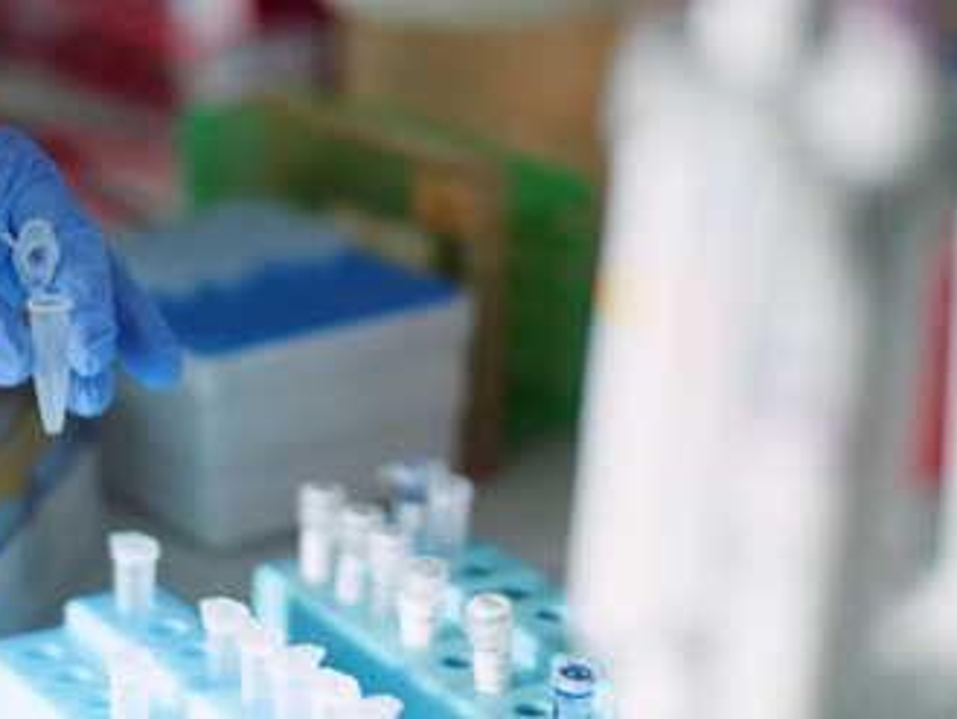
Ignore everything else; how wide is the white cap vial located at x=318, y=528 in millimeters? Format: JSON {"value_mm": 10}
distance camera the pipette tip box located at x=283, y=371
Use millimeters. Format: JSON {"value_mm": 840}
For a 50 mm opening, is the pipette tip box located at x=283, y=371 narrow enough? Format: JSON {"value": false}
